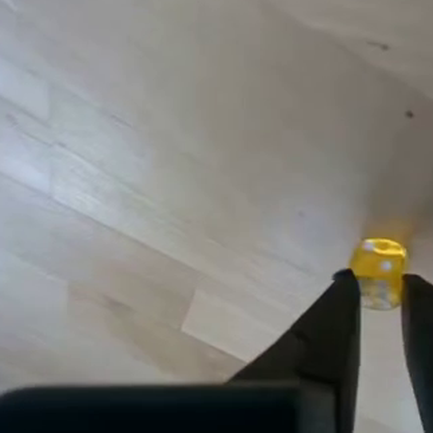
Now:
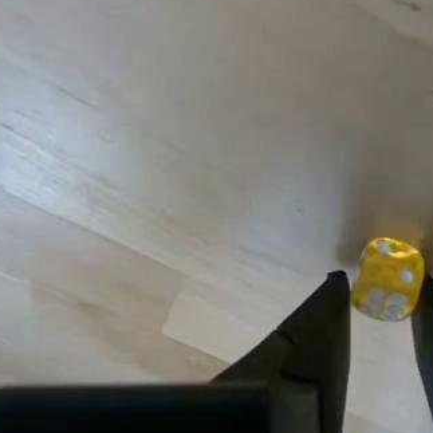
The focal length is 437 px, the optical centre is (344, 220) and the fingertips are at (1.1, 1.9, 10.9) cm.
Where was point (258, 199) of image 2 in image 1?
[266, 205]
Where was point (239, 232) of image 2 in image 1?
[251, 234]
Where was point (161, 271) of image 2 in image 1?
[182, 271]
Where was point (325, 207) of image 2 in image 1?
[324, 212]
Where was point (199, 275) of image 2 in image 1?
[215, 274]
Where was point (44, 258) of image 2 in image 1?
[82, 259]
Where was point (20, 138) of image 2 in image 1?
[70, 154]
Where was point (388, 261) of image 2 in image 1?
[375, 256]
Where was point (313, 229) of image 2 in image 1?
[314, 232]
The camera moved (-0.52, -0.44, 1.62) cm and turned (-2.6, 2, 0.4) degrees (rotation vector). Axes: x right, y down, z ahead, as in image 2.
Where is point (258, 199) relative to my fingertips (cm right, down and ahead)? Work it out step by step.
Match in image 1: (266, 205)
Lens distortion: small
With the camera's turn undone = (266, 205) rotated by (2.6, -2, -0.4) degrees = (250, 186)
Parallax in y = 186 - 199 = -13 px
Pixels from centre = 186 - 220 = -34 px
Depth = (focal length × move down - pixels from centre × move ahead) / parallax = (437 × (-0.44) - (-34) × 1.62) / (-13) = (-192.28 - (-55.08)) / (-13) = -137.2 / (-13) = 10.6 cm
Right of the camera = (x - centre x) × depth / focal length = (258 - 344) × 10.6 / 437 = -2.1 cm
Down from the camera = (y - centre y) × depth / focal length = (199 - 220) × 10.6 / 437 = -0.5 cm
Offset = (right, down, depth) - fingertips = (-2.1, -0.5, 10.6) - (1.1, 1.9, 10.9) = (-3.2, -2.4, -0.3) cm
Between the fingers? no
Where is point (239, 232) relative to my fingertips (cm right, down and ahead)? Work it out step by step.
Match in image 1: (251, 234)
Lens distortion: small
With the camera's turn undone = (251, 234) rotated by (2.6, -2, -0.4) degrees = (235, 215)
Parallax in y = 215 - 232 = -17 px
Pixels from centre = 215 - 220 = -5 px
Depth = (focal length × move down - pixels from centre × move ahead) / parallax = (437 × (-0.44) - (-5) × 1.62) / (-17) = (-192.28 - (-8.1)) / (-17) = -184.18 / (-17) = 10.8 cm
Right of the camera = (x - centre x) × depth / focal length = (239 - 344) × 10.8 / 437 = -2.6 cm
Down from the camera = (y - centre y) × depth / focal length = (232 - 220) × 10.8 / 437 = 0.3 cm
Offset = (right, down, depth) - fingertips = (-2.6, 0.3, 10.8) - (1.1, 1.9, 10.9) = (-3.7, -1.6, -0.1) cm
Between the fingers? maybe
